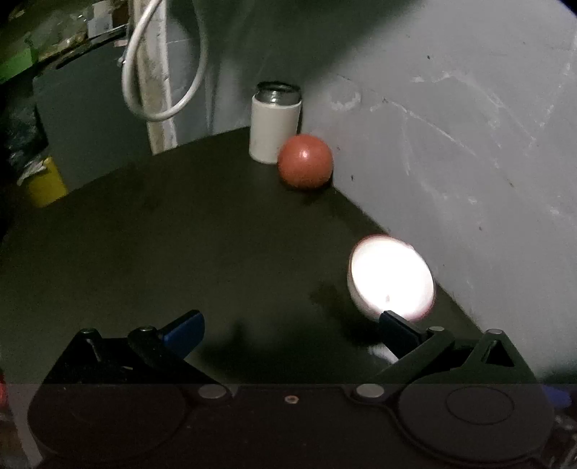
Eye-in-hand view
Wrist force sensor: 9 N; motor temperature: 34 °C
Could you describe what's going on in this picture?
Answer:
A black two-fingered gripper reaches over a dark tabletop beside a plain grey wall. A white canister with a dark metallic top and a round red object stand near the far corner, and a rounded white object sits closer to the gripper. A pale hose or cable hangs down in the background.
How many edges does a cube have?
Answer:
Twelve edges
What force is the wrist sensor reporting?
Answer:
The wrist sensor is reporting 9 N.
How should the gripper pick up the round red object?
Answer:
Close the fingers gently around its middle so it doesn't roll away.
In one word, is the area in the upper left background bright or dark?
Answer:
Dark
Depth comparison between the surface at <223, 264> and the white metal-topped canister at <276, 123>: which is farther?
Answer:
the white metal-topped canister at <276, 123>
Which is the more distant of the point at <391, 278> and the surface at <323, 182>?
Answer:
the surface at <323, 182>
